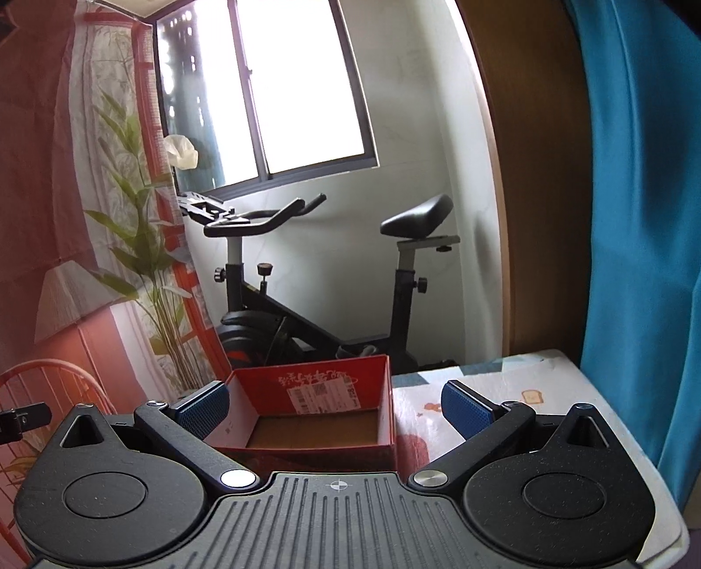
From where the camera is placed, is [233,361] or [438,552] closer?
[438,552]

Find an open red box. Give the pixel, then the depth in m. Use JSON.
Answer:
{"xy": [306, 420], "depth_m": 0.630}

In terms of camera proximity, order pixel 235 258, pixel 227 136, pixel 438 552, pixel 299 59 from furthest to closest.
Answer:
1. pixel 227 136
2. pixel 299 59
3. pixel 235 258
4. pixel 438 552

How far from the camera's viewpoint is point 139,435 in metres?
0.075

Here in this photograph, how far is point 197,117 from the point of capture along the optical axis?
136.5 centimetres

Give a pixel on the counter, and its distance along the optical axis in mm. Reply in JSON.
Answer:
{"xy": [547, 389], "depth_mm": 541}

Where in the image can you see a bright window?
(280,83)

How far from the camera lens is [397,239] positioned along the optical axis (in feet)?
4.205

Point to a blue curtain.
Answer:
(639, 197)

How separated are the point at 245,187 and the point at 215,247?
312 millimetres

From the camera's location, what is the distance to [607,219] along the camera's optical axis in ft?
1.163

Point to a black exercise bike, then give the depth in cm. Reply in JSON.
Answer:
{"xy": [299, 322], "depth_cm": 114.9}

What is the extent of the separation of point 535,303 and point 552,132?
1.342 ft

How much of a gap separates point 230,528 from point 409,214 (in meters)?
0.975

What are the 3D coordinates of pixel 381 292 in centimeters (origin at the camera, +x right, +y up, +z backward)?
(19.7, 5.9, -136.4)

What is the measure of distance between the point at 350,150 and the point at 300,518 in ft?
4.863

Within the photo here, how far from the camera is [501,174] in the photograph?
1.953 ft

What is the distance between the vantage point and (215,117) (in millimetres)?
1352

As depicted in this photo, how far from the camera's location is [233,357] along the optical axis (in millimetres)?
1210

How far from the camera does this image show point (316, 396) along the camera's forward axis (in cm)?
61.9

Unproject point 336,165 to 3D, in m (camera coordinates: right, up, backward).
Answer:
(0.006, 0.613, -1.333)

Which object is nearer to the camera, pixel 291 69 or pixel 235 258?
pixel 235 258
